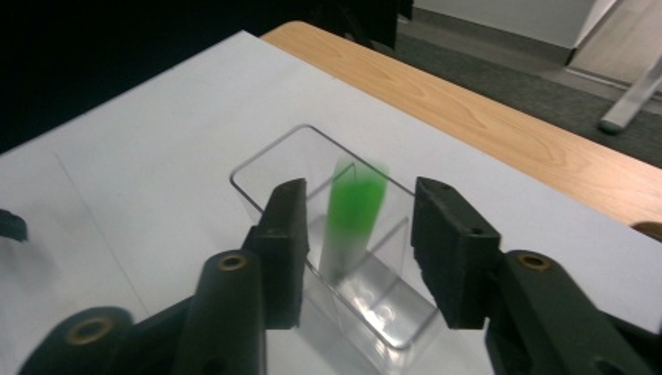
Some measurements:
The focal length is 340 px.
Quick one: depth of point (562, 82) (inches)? 58.7
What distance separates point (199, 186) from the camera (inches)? 13.0
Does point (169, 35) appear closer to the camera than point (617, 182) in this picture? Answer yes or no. no
